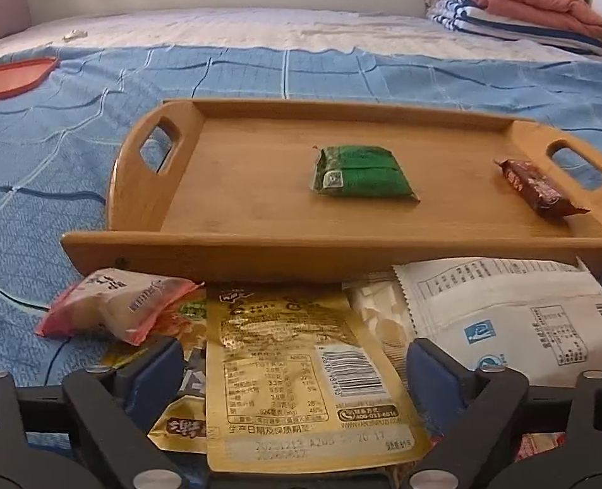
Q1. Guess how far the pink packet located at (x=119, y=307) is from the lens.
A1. The estimated depth of the pink packet located at (x=119, y=307) from the camera is 17.4 cm.

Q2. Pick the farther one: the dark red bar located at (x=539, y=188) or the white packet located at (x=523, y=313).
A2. When the dark red bar located at (x=539, y=188) and the white packet located at (x=523, y=313) are compared by camera distance, the farther is the dark red bar.

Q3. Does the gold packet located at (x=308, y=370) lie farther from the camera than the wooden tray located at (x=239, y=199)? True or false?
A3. false

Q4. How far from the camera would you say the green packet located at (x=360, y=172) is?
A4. The depth of the green packet located at (x=360, y=172) is 29.5 cm.

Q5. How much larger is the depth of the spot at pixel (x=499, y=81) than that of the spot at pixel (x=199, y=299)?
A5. Relative to the camera, the spot at pixel (x=499, y=81) is deeper than the spot at pixel (x=199, y=299) by 47.1 cm.

